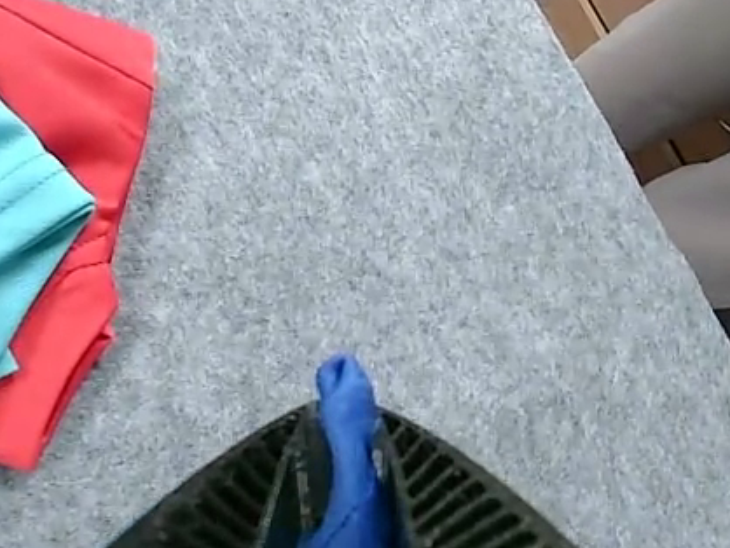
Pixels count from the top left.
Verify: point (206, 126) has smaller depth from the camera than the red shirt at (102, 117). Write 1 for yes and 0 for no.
0

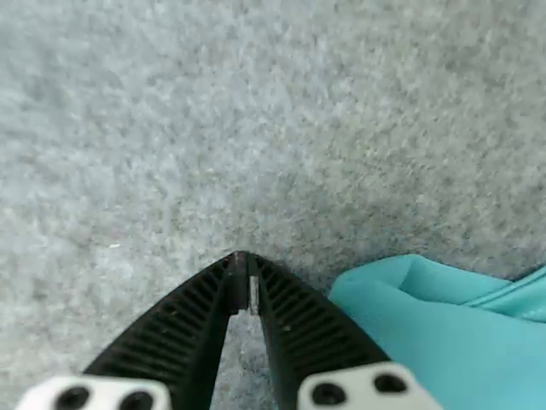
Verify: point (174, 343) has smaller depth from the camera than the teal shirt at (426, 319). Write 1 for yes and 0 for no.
1

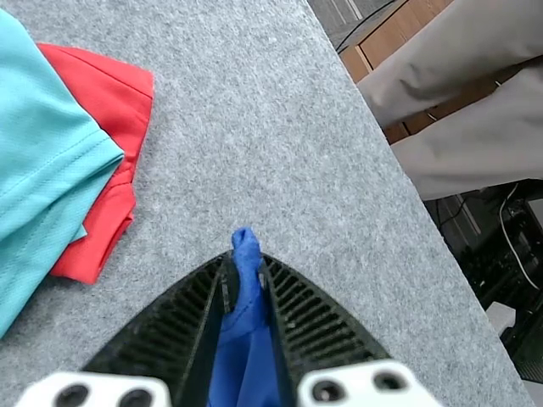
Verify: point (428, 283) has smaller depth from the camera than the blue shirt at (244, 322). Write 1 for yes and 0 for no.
0

